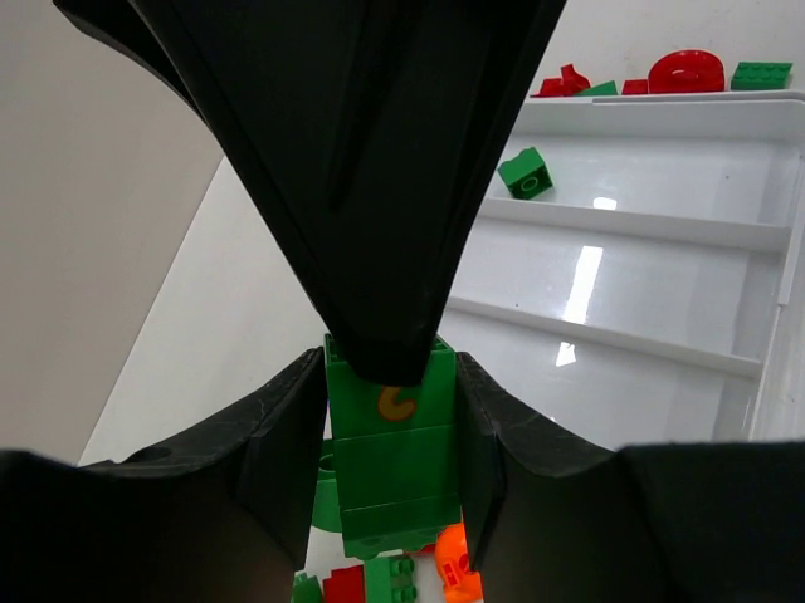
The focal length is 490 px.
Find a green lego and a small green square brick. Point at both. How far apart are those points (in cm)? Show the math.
Green lego: pixel (523, 175), depth ≈ 36.8 cm
Small green square brick: pixel (386, 574), depth ≈ 31.1 cm
Offset in the image plane ≈ 28.8 cm
Depth offset = 36.8 − 31.1 = 5.7 cm
Distance = √(offset in the image plane² + depth offset²) = √(28.8² + 5.7²) = 29.4 cm
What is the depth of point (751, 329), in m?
0.29
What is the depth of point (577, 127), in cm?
37.8
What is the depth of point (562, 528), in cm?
5.3
